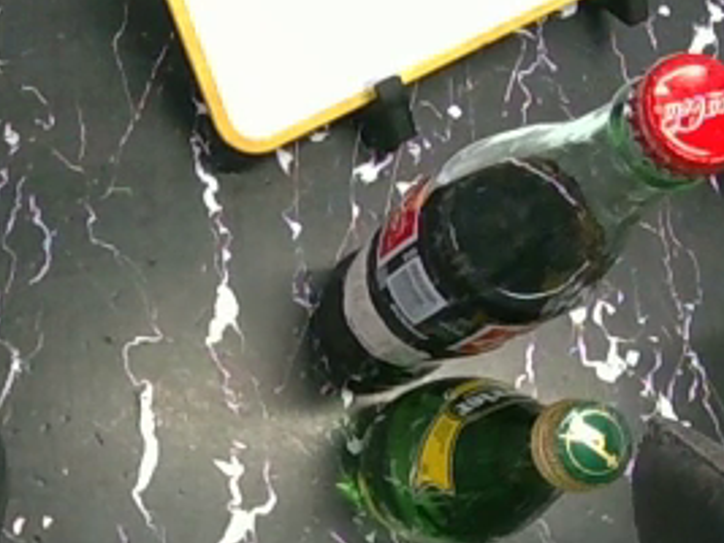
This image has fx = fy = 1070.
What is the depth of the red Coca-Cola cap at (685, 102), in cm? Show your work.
Actual span ~ 2.6 cm
Opposite edges: (665, 60), (719, 169)
Apparent span = sqrt((719 - 665)**2 + (169 - 60)**2) = 122 px
Depth = focal length * actual span / apparent span = 1070 * 2.6 / 122 = 22.8 cm
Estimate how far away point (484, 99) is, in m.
0.532
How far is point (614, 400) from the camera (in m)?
0.516
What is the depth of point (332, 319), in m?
0.459
